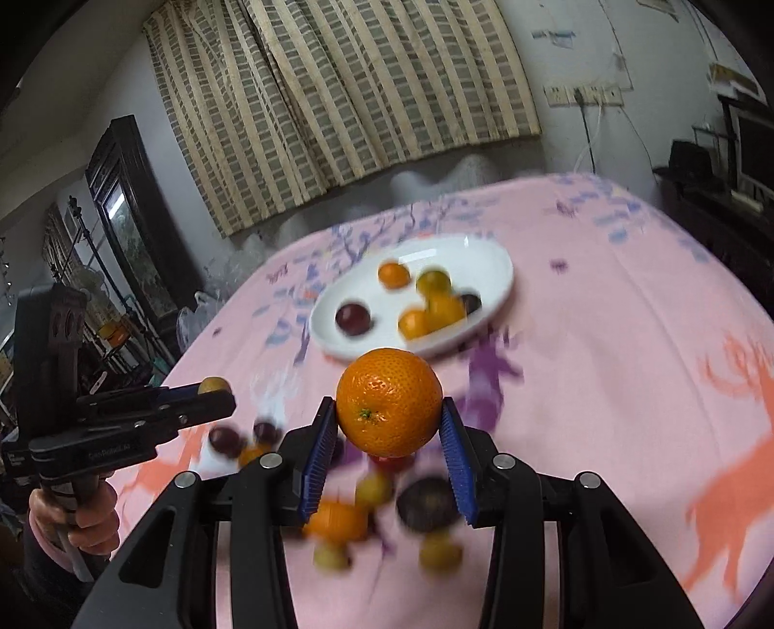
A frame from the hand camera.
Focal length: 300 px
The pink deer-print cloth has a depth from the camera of 178 millimetres.
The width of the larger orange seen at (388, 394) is 40 millimetres.
